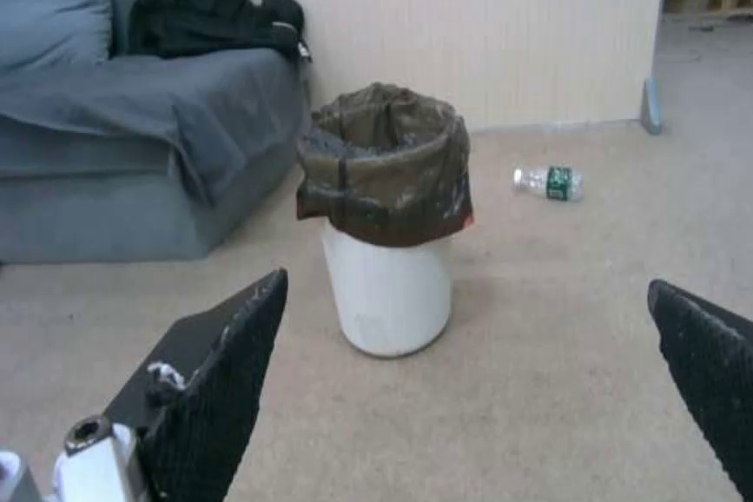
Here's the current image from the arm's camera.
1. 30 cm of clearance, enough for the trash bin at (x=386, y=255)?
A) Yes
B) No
A
